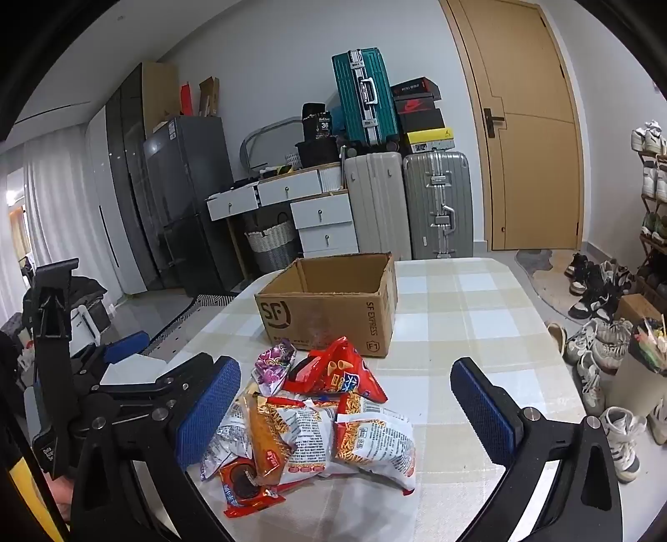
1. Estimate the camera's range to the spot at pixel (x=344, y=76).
108.7cm.
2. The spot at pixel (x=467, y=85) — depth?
129.9cm.
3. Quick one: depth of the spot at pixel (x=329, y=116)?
127.2cm.
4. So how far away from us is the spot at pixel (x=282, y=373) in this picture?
31.3cm.
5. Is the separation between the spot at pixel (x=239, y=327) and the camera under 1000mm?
Yes.
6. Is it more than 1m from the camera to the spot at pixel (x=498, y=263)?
No.
